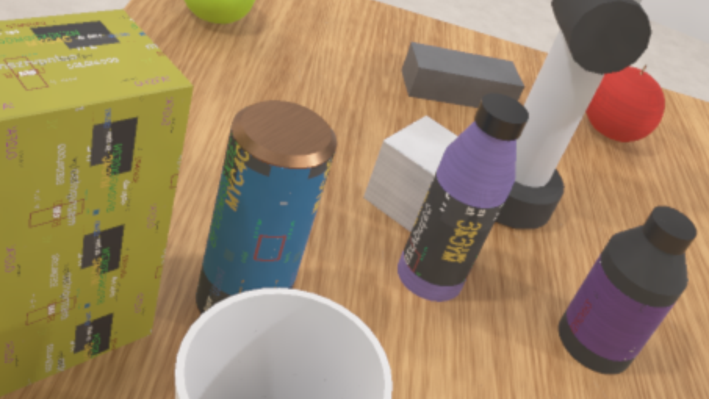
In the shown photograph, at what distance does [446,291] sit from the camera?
19.97 inches

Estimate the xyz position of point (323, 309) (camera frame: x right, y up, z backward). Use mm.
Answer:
(-13, -48, -345)

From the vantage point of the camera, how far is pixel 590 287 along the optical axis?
1.584ft

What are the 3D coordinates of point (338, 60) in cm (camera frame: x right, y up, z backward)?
(-1.4, 13.0, -71.4)

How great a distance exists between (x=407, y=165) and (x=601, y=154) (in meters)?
0.268

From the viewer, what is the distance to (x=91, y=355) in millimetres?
420

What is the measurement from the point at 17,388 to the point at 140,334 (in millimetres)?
61

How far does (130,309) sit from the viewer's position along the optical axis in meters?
0.414

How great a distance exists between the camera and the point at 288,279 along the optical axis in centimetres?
43.4

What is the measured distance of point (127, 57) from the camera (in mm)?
337

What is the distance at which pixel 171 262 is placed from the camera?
48.3 centimetres

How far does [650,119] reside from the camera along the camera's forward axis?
694 millimetres

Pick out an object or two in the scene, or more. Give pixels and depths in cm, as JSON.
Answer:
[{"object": "bottle", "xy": [628, 291], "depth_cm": 45.6}, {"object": "block", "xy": [457, 75], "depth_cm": 68.7}]
